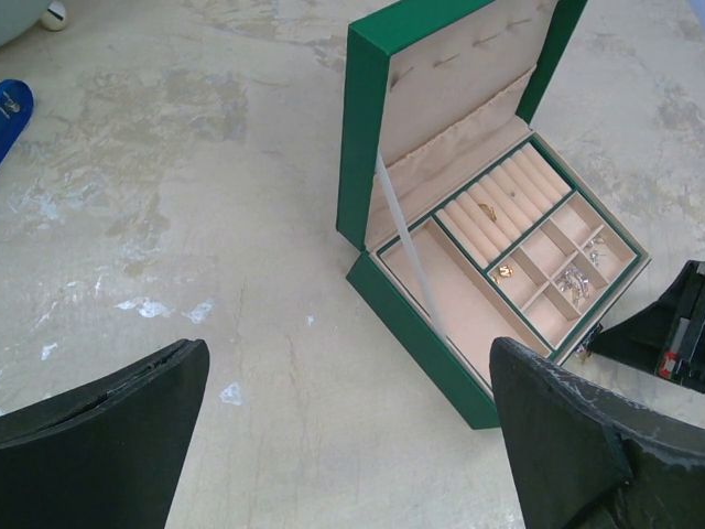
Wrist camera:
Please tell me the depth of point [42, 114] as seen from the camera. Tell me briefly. Its depth is about 41 centimeters.
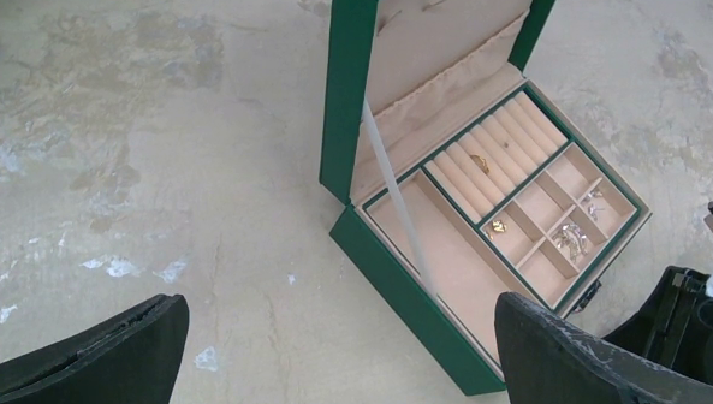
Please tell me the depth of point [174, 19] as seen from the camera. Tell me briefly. Its depth is about 47 centimeters.
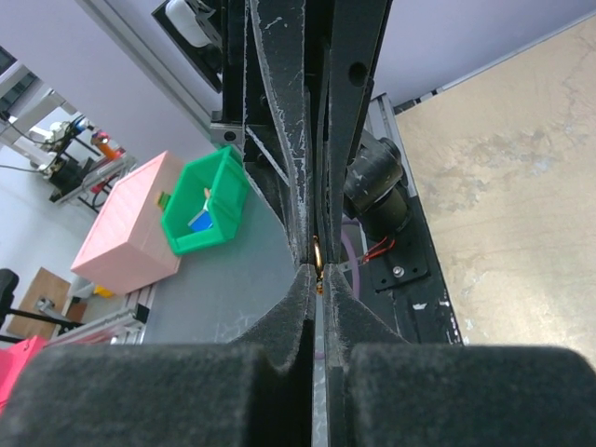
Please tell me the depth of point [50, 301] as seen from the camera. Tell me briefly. Its depth is about 273 centimeters.
